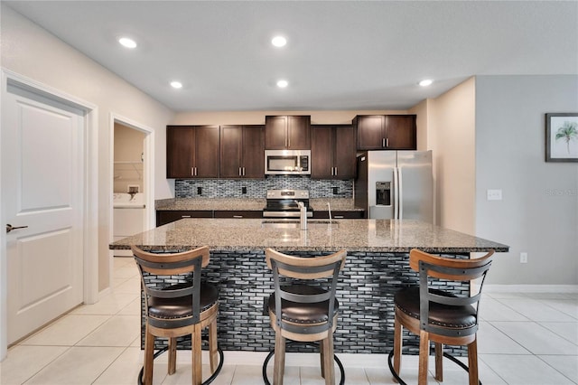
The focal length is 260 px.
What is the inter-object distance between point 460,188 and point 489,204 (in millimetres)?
376

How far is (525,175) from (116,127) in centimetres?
611

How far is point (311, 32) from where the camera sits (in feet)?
7.18

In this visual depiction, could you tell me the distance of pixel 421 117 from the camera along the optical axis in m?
4.06

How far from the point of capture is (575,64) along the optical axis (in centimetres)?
282

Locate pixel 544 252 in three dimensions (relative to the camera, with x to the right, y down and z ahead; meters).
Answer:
(3.02, 0.71, 3.10)

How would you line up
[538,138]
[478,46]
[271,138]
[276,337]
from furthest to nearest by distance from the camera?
[271,138]
[538,138]
[478,46]
[276,337]

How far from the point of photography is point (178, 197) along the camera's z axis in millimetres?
4652

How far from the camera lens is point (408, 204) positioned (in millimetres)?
3648

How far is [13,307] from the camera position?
201 cm

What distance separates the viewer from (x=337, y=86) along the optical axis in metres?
3.38

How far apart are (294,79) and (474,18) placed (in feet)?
5.85

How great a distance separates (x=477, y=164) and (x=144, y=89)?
431 cm

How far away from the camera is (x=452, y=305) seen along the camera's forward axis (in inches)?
56.5

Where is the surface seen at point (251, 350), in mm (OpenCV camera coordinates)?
(-269, 1131, 1880)

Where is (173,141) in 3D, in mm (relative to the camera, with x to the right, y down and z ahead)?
(-1934, -857, 4398)

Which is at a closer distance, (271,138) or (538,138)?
(538,138)

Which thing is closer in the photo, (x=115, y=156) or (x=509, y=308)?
(x=509, y=308)

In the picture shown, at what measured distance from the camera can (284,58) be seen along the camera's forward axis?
2.63 metres

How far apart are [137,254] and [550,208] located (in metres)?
4.23

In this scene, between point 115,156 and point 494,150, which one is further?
point 115,156

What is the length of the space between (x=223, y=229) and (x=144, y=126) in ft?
8.18

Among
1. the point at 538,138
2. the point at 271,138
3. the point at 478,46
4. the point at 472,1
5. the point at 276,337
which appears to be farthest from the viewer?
the point at 271,138
